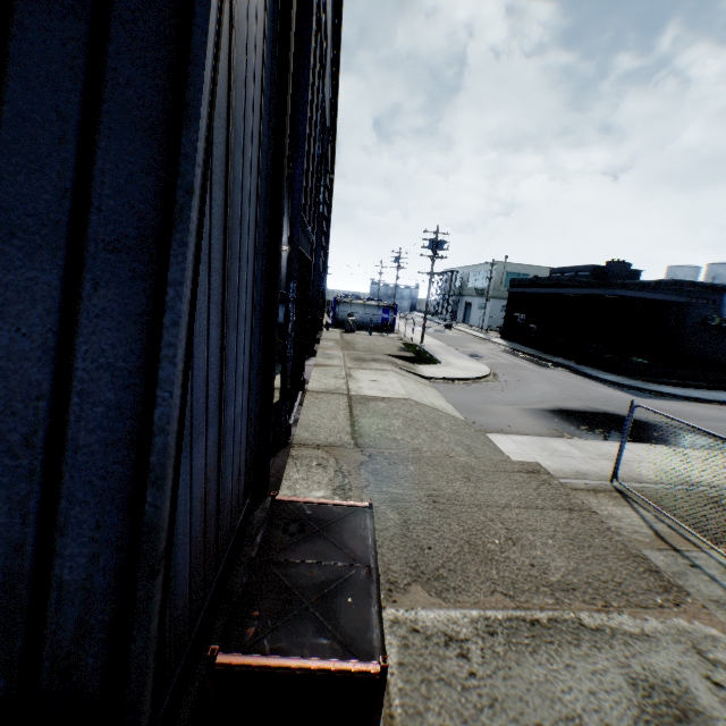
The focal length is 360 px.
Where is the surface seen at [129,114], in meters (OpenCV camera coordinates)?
(-1.12, -1.19, 1.74)

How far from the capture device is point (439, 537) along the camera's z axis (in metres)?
5.67

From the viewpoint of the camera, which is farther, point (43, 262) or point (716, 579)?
point (716, 579)

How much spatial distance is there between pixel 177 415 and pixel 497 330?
186 feet

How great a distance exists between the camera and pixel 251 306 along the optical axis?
15.4 ft

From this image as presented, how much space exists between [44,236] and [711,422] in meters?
23.3

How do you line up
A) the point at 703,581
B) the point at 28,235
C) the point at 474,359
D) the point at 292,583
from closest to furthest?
the point at 28,235
the point at 292,583
the point at 703,581
the point at 474,359

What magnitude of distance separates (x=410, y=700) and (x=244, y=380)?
12.2 feet

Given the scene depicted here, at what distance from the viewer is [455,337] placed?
42.0 meters

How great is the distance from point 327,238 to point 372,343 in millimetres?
8200

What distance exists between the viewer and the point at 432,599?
449cm

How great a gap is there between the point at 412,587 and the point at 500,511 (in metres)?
2.67

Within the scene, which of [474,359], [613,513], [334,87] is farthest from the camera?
[474,359]

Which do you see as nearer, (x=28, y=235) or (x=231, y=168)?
(x=28, y=235)

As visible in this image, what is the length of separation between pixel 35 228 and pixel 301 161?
20.8ft

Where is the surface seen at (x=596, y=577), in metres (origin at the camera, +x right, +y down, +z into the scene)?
(3.30, 3.05, 5.14)

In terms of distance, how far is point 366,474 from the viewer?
289 inches

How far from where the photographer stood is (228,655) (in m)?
2.41

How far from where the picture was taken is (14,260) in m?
1.68

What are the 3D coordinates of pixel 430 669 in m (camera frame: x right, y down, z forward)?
(0.68, 3.08, 3.64)

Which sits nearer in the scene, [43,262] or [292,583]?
[43,262]

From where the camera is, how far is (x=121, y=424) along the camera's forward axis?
67.3 inches

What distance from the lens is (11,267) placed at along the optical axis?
5.50 ft
